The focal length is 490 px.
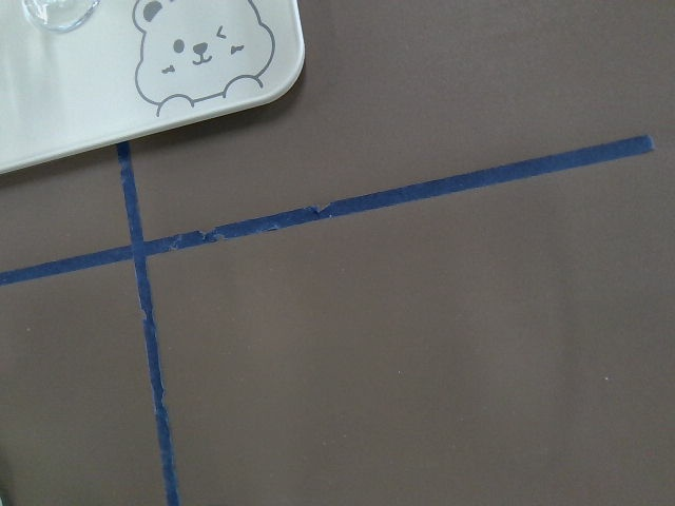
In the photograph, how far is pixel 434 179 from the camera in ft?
0.97

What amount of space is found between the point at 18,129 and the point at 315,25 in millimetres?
234

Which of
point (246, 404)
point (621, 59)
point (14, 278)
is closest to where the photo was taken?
point (621, 59)

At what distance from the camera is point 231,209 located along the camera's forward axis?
32.4 cm

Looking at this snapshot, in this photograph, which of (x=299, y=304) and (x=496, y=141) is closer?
(x=496, y=141)

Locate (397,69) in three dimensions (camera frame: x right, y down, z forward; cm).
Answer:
(3.6, -11.4, 30.4)

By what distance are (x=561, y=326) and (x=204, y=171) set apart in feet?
0.80

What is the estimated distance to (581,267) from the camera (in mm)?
277

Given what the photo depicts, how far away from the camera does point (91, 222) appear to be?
13.69 inches

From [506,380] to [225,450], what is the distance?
18.5 centimetres

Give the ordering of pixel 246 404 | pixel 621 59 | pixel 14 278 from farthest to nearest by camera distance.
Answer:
pixel 14 278 > pixel 246 404 > pixel 621 59

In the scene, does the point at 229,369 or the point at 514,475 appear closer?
the point at 514,475

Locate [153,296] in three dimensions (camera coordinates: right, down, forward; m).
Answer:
(-0.127, 0.031, 0.335)

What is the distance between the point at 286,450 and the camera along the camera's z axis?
1.020ft

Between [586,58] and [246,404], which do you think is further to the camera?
[246,404]

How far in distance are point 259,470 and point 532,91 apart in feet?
0.95

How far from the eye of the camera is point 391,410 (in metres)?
0.30

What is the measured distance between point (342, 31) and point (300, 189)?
4.12 inches

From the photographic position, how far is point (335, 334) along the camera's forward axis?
12.07 inches

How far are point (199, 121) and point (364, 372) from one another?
0.644ft

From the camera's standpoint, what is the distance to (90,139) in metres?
0.35

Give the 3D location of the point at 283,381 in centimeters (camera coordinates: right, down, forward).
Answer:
(-3.6, 8.3, 31.3)

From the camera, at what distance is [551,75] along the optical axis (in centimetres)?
28.4
